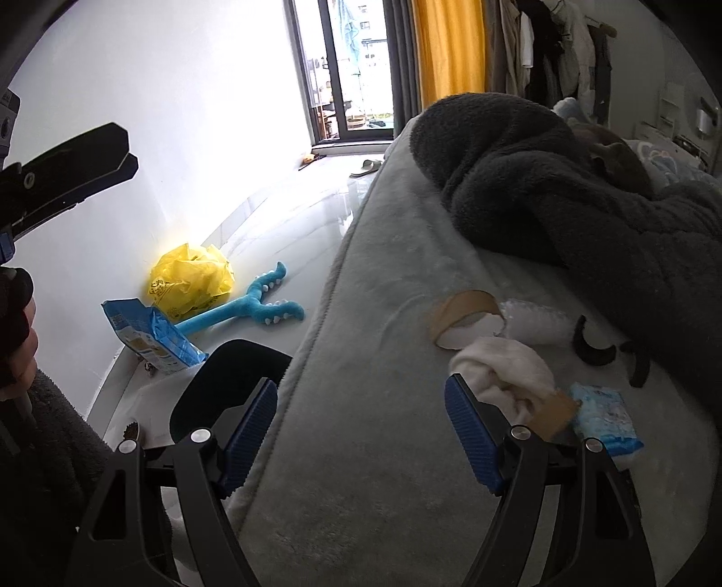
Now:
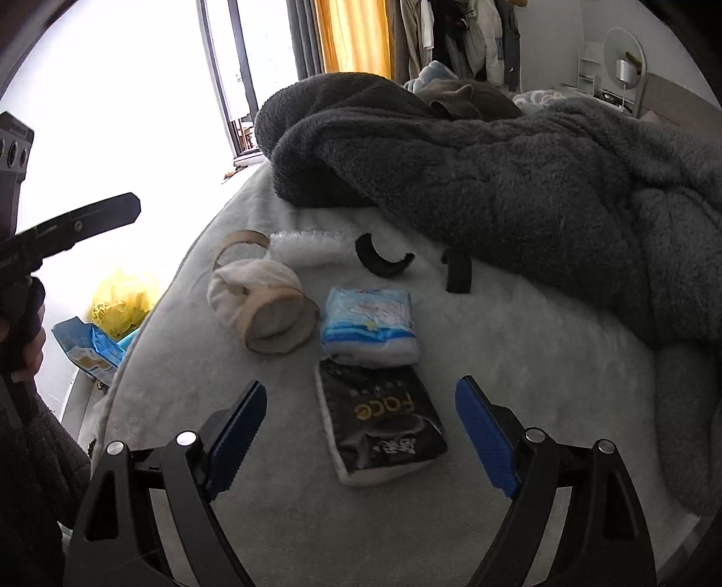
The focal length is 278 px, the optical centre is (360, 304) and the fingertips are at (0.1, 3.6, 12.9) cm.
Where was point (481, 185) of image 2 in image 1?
[664, 287]
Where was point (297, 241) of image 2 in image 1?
[535, 320]
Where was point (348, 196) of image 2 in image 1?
[530, 248]
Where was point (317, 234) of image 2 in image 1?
[549, 312]
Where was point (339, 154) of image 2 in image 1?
[563, 216]
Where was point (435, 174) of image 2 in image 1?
[637, 266]
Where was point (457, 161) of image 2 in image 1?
[646, 253]
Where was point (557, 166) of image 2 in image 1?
[708, 278]
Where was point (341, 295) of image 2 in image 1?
[586, 395]
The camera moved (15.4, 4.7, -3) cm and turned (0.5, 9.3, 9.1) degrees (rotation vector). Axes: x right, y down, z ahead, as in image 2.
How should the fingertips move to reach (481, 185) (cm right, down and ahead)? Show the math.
In image 1: (664, 287)
Lens distortion: too large to triangulate
Depth by eye ≈ 21.7 cm
Right of the camera ≈ 10.8 cm
Down from the camera ≈ -10.7 cm
From the fingertips = (right, down, depth) - fingertips = (10.8, -10.7, 21.7) - (0.1, 3.6, 12.9) = (10.7, -14.3, 8.8) cm
If I closed now, would that point be between the fingertips? no
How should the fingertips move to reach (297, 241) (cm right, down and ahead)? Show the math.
In image 1: (535, 320)
Lens distortion: too large to triangulate
Depth by eye ≈ 22.6 cm
Right of the camera ≈ -5.3 cm
Down from the camera ≈ -5.3 cm
From the fingertips = (right, down, depth) - fingertips = (-5.3, -5.3, 22.6) - (0.1, 3.6, 12.9) = (-5.4, -8.9, 9.7) cm
If I closed now, would that point be between the fingertips? no
